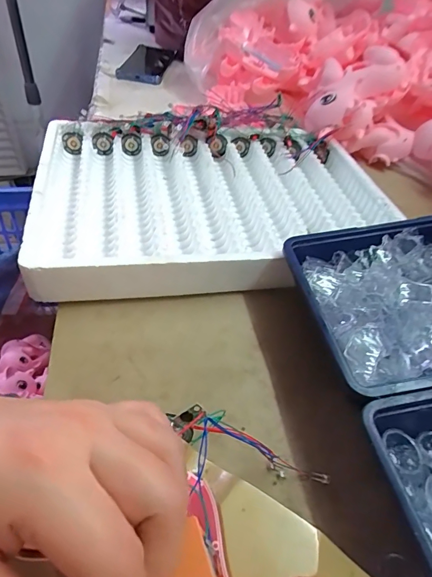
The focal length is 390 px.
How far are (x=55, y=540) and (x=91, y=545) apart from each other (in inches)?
0.40

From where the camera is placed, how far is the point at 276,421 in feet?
0.862

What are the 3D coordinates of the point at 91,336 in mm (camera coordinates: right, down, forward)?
(-94, 36, 296)

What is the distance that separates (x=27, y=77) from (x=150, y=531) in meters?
1.404

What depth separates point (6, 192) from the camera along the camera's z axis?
0.923 metres

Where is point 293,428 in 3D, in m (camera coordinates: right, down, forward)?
(0.052, 0.094, 0.263)

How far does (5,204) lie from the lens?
3.099ft

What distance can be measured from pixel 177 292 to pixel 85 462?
0.206 metres

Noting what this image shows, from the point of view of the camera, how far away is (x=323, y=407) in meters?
0.265

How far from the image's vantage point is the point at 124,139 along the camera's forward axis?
1.520ft

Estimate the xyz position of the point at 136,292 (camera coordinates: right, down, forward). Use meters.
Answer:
(-0.064, 0.004, 0.315)

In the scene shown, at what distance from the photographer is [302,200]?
0.415 meters

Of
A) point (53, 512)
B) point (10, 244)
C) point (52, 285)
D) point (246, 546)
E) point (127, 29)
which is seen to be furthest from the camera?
point (10, 244)

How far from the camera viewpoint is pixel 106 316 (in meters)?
0.310

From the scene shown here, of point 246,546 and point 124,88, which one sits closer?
point 246,546

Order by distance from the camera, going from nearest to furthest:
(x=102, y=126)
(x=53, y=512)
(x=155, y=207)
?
1. (x=53, y=512)
2. (x=155, y=207)
3. (x=102, y=126)

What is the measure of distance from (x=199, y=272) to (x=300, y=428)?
0.447 ft

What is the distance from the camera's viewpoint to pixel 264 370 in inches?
11.32

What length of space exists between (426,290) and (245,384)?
0.153 m

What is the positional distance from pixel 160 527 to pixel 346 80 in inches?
20.57

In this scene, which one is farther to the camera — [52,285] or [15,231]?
[15,231]

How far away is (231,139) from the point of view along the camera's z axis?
0.488 m

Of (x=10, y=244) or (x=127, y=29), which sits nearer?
(x=127, y=29)
